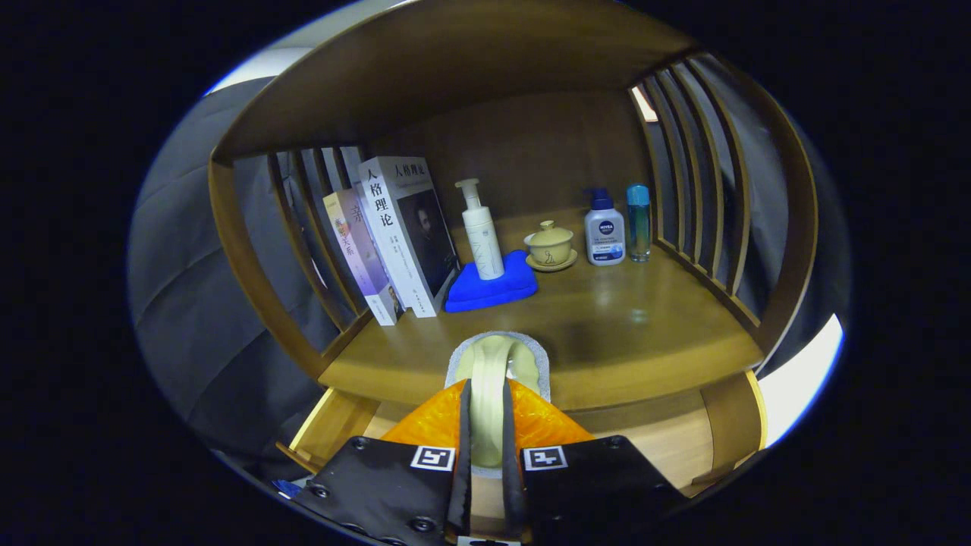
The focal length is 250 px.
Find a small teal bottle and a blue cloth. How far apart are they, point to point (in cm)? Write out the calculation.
Small teal bottle: at (639, 199), depth ≈ 30.7 cm
Blue cloth: at (473, 294), depth ≈ 35.3 cm
Offset in the image plane ≈ 29.7 cm
Depth offset = 35.3 - 30.7 = 4.6 cm
Straight-line distance = √(offset in the image plane² + depth offset²) = √(29.7² + 4.6²) = 30.1 cm
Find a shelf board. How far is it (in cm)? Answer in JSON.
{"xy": [642, 340], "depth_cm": 21.6}
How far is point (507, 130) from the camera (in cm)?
36.4
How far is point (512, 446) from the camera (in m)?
0.070
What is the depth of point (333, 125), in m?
0.235
